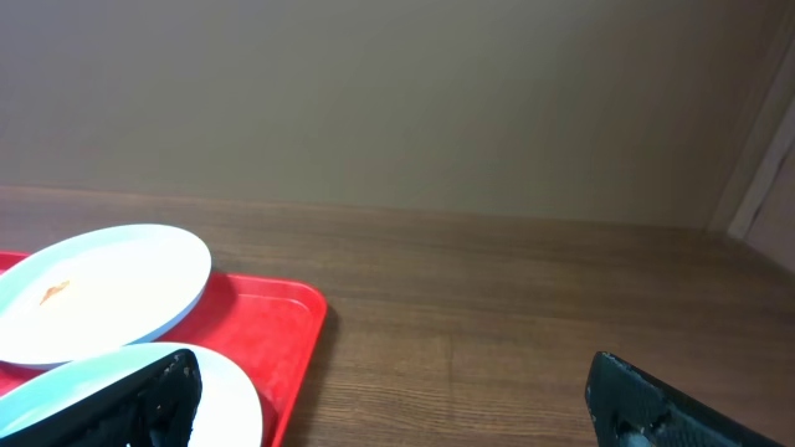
To line the gripper up with the plate @ (103, 291), it needs to move 28.2 cm to the left.
The fingertips would draw even with the plate @ (103, 291) after a forward move of 25.0 cm.
